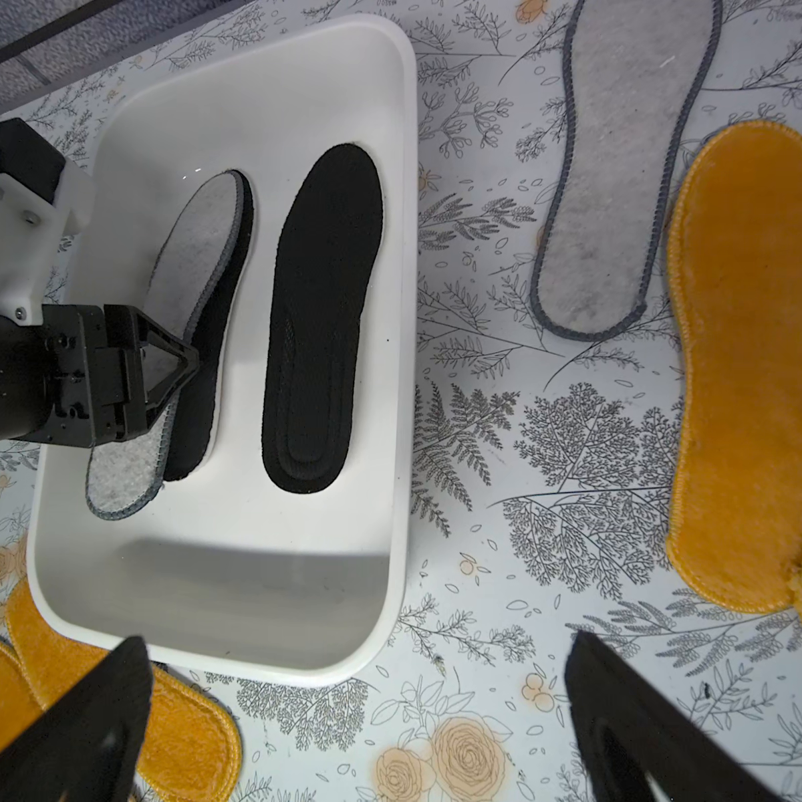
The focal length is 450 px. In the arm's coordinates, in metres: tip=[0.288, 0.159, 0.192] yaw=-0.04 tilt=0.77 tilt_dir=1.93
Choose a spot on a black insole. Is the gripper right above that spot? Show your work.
Black insole: at (328, 246)
Where the gripper would land: (464, 573)
Offset right in the image ≈ -0.082 m
Offset up in the image ≈ 0.203 m
Image right, in the arm's axes = (cos(yaw), sin(yaw)) = (cos(-0.04), sin(-0.04)) = (0.999, -0.040)
Image up, in the arm's axes = (-sin(yaw), cos(yaw)) = (0.040, 0.999)
Move = offset right × image right + offset up × image up = -0.082 × (0.999, -0.040) + 0.203 × (0.040, 0.999) = (-0.074, 0.206) m
Target = tip + move = (0.288, 0.159) + (-0.074, 0.206) = (0.214, 0.365) m
Length of the move = √((-0.074)² + 0.206²) = 0.219 m
Lined up (within 0.02 m)? 0.219 ≥ 0.02, so no
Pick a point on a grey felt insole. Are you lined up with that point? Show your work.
Grey felt insole: at (639, 48)
Where the gripper would land: (464, 573)
Offset right in the image ≈ 0.120 m
Offset up in the image ≈ 0.293 m
Image right, in the arm's axes = (cos(yaw), sin(yaw)) = (cos(-0.04), sin(-0.04)) = (0.999, -0.040)
Image up, in the arm's axes = (-sin(yaw), cos(yaw)) = (0.040, 0.999)
Move = offset right × image right + offset up × image up = 0.120 × (0.999, -0.040) + 0.293 × (0.040, 0.999) = (0.132, 0.288) m
Target = tip + move = (0.288, 0.159) + (0.132, 0.288) = (0.420, 0.447) m
Length of the move = √(0.132² + 0.288²) = 0.317 m
Lined up (within 0.02 m)? 0.317 ≥ 0.02, so no
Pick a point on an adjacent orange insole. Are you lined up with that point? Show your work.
Adjacent orange insole: at (760, 204)
Where the gripper would land: (464, 573)
Offset right in the image ≈ 0.162 m
Offset up in the image ≈ 0.181 m
Image right, in the arm's axes = (cos(yaw), sin(yaw)) = (cos(-0.04), sin(-0.04)) = (0.999, -0.040)
Image up, in the arm's axes = (-sin(yaw), cos(yaw)) = (0.040, 0.999)
Move = offset right × image right + offset up × image up = 0.162 × (0.999, -0.040) + 0.181 × (0.040, 0.999) = (0.169, 0.174) m
Target = tip + move = (0.288, 0.159) + (0.169, 0.174) = (0.457, 0.333) m
Length of the move = √(0.169² + 0.174²) = 0.243 m
Lined up (within 0.02 m)? 0.243 ≥ 0.02, so no
